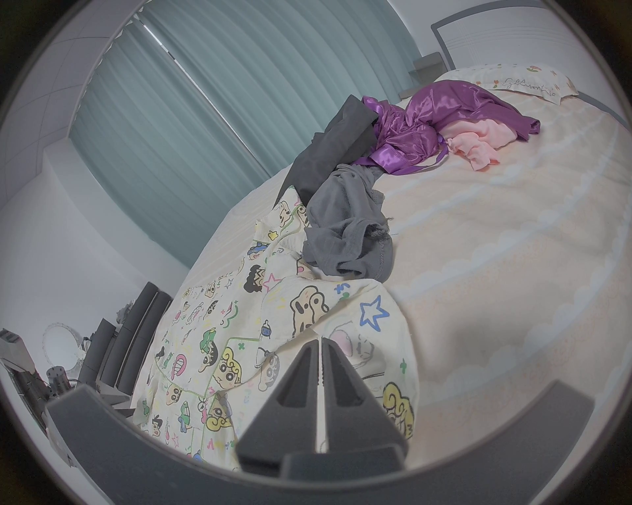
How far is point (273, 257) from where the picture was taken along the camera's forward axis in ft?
0.71

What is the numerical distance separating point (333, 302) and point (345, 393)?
7.4 centimetres

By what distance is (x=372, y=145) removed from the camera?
271mm

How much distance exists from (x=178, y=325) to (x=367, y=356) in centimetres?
46.6

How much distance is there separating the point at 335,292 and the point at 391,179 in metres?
0.22

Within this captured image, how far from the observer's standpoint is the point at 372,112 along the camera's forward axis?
0.781 feet

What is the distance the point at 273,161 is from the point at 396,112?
1226 mm

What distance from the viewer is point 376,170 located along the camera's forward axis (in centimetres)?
28.7

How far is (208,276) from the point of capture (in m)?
0.46

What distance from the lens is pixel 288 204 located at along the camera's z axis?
28.1cm

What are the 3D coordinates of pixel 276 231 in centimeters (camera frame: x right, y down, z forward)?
(-7.3, -4.0, 31.6)

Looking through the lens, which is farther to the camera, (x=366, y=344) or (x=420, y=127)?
(x=420, y=127)

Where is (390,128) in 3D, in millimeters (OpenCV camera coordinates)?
(141, -233, 258)

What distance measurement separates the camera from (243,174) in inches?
51.75

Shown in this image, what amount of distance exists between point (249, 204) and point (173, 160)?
1.16 metres

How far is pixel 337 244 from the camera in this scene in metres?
0.16

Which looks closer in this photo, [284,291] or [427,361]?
[427,361]

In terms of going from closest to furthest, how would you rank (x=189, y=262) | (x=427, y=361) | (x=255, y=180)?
(x=427, y=361) → (x=255, y=180) → (x=189, y=262)

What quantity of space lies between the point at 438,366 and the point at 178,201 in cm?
208.4

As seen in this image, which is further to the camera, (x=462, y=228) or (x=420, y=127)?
(x=420, y=127)

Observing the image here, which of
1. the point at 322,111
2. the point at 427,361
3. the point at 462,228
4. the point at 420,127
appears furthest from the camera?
the point at 322,111

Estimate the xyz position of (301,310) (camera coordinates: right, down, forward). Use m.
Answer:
(-0.012, 0.048, 0.138)

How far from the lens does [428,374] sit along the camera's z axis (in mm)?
80
